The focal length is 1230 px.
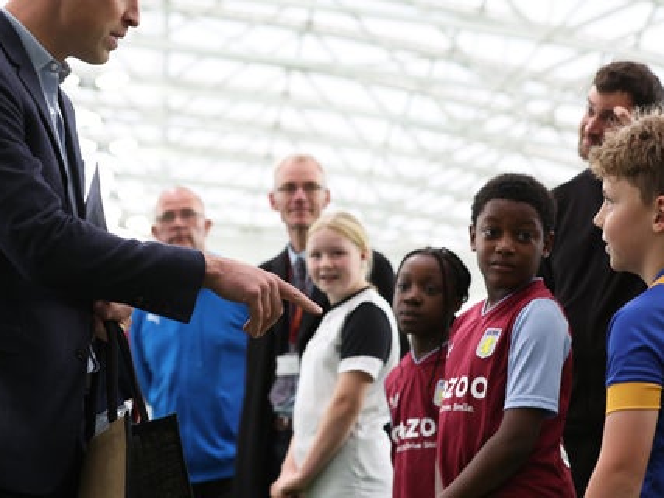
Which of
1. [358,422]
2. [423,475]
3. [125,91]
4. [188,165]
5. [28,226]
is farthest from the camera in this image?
[188,165]

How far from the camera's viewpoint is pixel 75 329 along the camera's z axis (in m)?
2.00

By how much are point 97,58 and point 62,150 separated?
0.19 m

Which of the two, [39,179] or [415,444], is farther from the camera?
[415,444]

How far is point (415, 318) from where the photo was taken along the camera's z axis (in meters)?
3.70

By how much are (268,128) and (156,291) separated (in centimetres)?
2054

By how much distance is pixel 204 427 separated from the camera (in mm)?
4701

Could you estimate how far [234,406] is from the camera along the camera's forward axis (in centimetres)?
482

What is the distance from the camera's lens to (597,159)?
7.84 feet

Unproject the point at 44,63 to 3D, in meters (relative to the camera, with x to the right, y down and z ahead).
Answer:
(-0.51, -0.33, 2.16)

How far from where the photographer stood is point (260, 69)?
2106 cm

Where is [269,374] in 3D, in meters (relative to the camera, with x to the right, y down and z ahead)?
(-0.23, 0.47, 4.59)

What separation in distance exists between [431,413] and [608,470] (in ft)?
4.34

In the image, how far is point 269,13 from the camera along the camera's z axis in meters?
17.4

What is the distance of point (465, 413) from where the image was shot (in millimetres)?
2941

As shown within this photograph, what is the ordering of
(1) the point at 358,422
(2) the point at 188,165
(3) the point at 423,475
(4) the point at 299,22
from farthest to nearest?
(2) the point at 188,165, (4) the point at 299,22, (1) the point at 358,422, (3) the point at 423,475

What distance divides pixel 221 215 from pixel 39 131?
2756 centimetres

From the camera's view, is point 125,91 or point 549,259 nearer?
point 549,259

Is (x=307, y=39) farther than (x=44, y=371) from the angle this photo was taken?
Yes

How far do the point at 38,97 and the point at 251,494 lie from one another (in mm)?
2575

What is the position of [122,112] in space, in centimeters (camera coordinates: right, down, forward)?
(-392, -254, 2289)

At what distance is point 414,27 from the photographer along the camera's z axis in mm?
17828

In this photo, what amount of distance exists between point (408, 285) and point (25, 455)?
2020 mm
